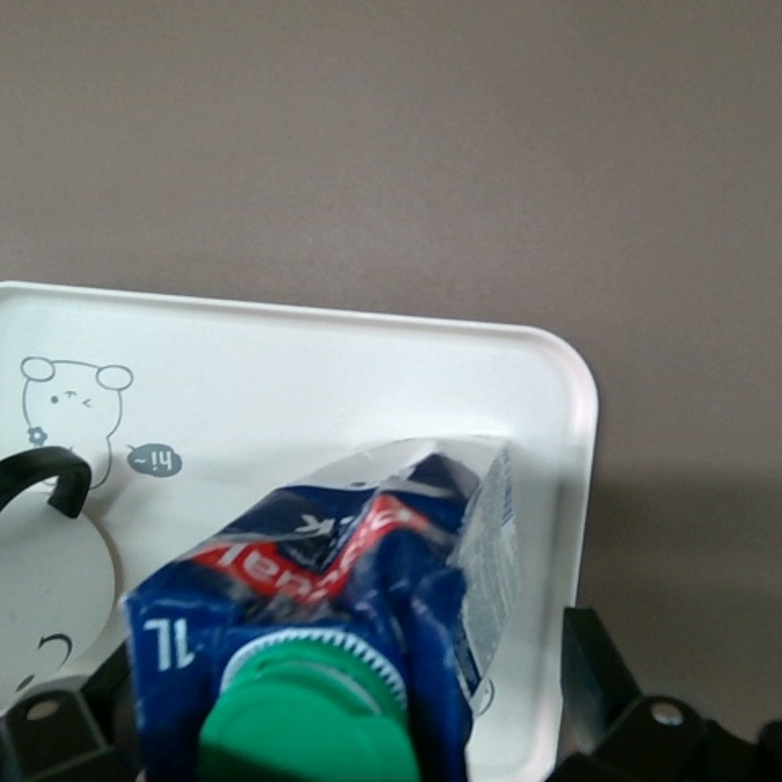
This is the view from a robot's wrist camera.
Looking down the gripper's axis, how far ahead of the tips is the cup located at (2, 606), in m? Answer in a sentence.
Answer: The fingertips would draw level with the cup located at (2, 606) after a forward move of 0.068 metres.
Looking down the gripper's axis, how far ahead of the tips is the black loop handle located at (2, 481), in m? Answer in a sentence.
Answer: The fingertips would draw level with the black loop handle located at (2, 481) after a forward move of 0.082 metres.
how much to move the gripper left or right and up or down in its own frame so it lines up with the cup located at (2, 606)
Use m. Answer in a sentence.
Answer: The sideways and vertical offset from the gripper's axis to the cup located at (2, 606) is 0.146 metres left and 0.028 metres down.
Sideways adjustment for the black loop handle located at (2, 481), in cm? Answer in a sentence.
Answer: Centering the tool tip on the black loop handle located at (2, 481) calls for a sideways translation of 15.2 centimetres left.
